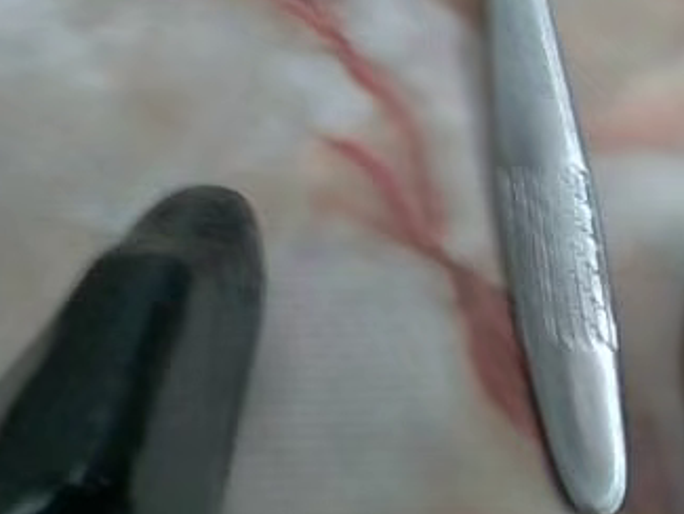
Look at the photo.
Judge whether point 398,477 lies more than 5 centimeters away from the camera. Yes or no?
yes

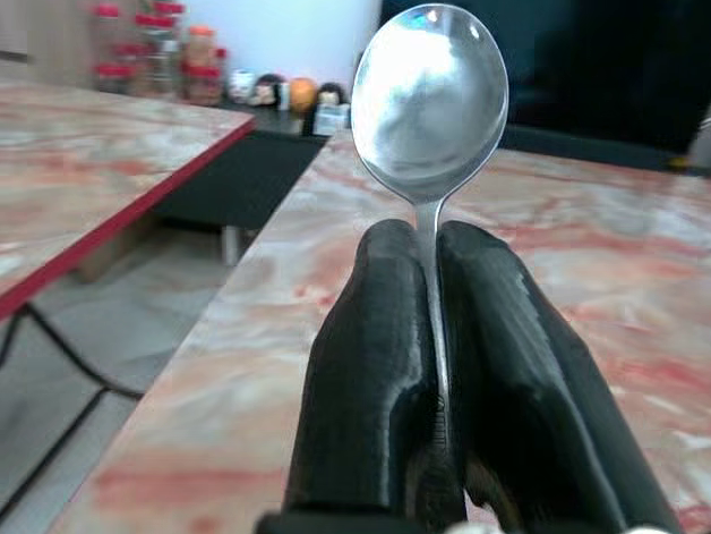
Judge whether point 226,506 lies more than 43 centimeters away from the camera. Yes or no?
no

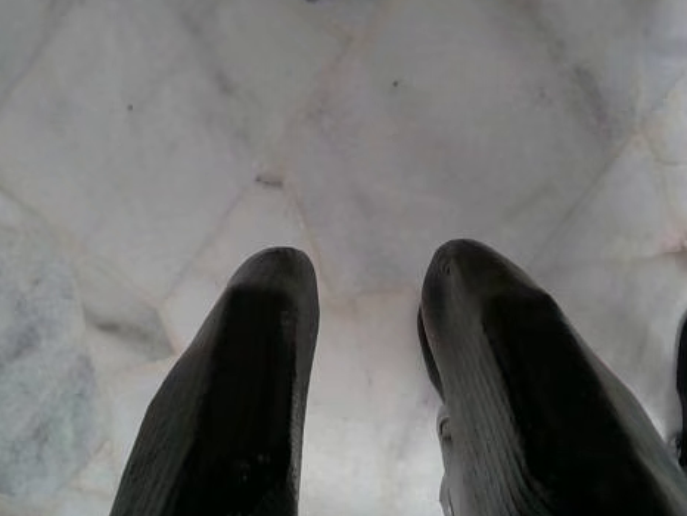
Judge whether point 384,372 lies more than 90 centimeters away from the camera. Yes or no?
no

